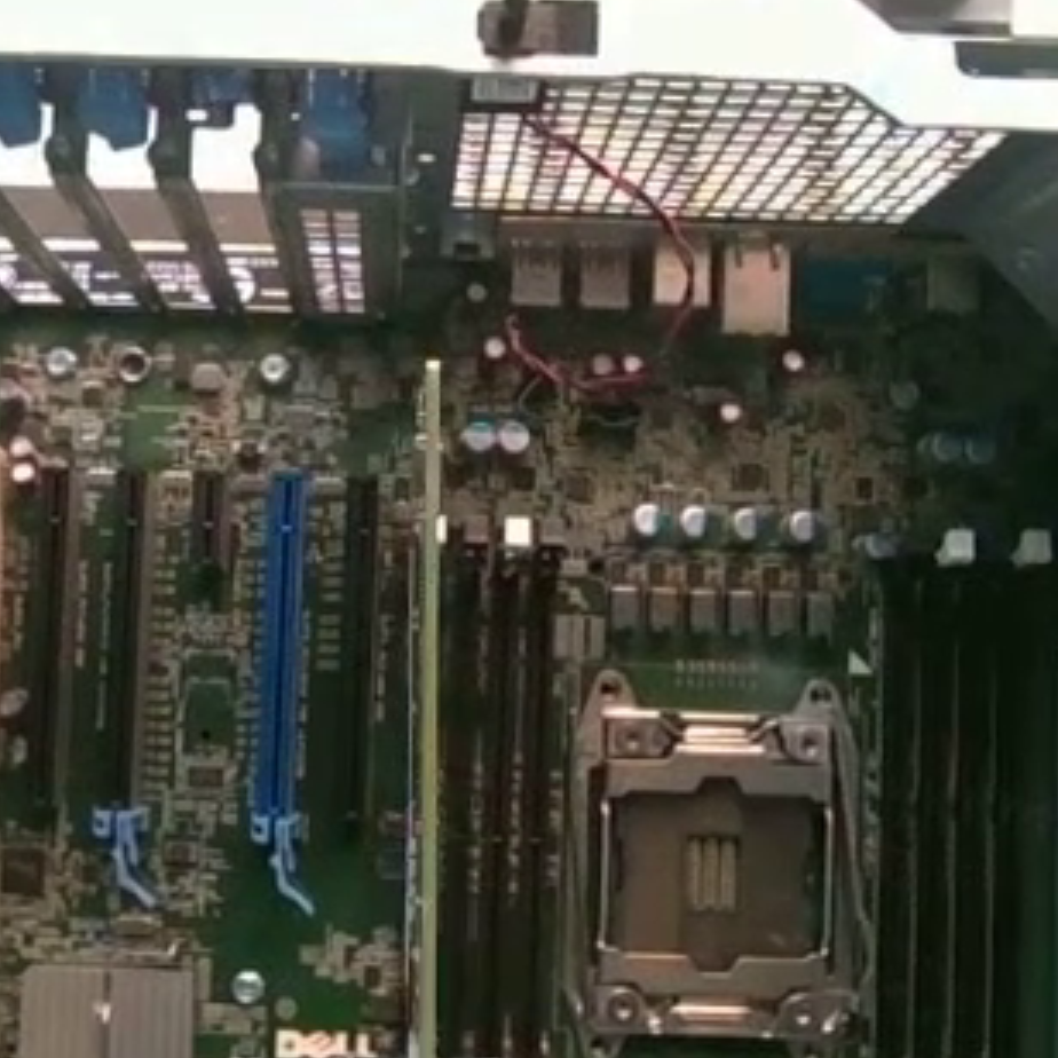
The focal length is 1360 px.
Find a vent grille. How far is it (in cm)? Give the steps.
Location: (733, 152)
Endpoints: (462, 146), (984, 156)
Size in the image = sqrt((984 - 462)^2 + (156 - 146)^2) = 522 px
Physical size ≈ 11.0 cm
Distance = focal length * physical size / size in the image = 1360 * 11.0 / 522 = 28.7 cm
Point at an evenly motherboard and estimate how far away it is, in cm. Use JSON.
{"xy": [702, 863], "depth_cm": 35.5}
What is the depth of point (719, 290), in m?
0.339
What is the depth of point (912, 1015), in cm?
35.1
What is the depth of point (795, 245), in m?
0.342
